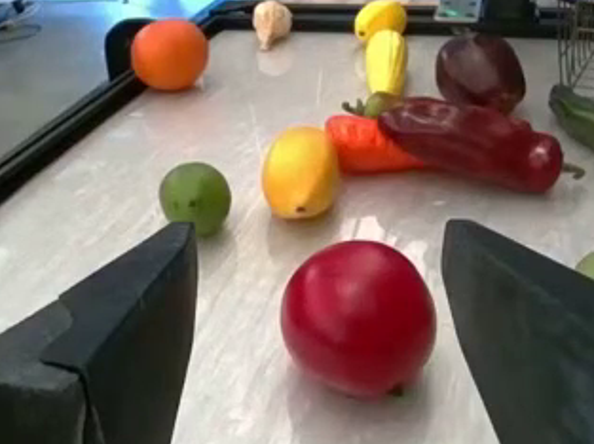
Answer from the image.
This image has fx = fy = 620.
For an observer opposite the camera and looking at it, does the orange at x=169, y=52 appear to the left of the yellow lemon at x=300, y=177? no
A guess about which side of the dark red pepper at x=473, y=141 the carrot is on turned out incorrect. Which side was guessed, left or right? right
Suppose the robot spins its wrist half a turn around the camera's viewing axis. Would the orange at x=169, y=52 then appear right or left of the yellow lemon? right
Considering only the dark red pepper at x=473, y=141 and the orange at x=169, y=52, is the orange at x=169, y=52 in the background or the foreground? the background
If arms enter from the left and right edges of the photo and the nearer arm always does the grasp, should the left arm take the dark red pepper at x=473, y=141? no
